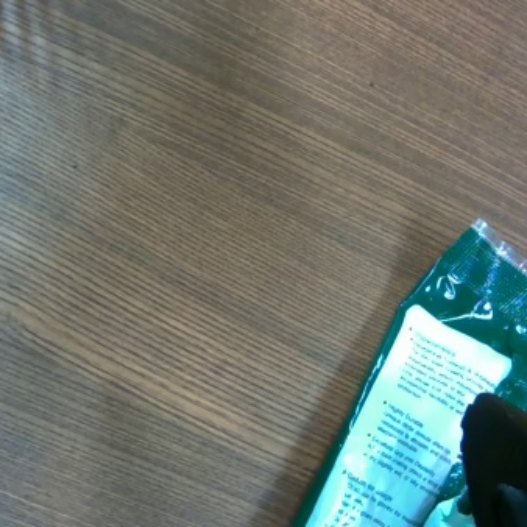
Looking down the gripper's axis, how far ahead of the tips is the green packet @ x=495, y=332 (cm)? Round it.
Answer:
12 centimetres
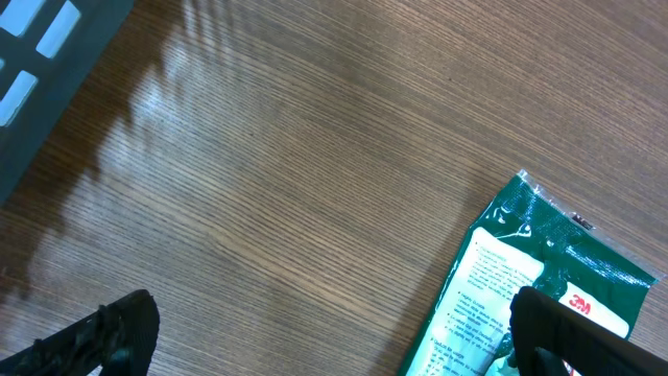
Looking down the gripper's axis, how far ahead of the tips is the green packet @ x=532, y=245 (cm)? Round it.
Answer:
12 centimetres
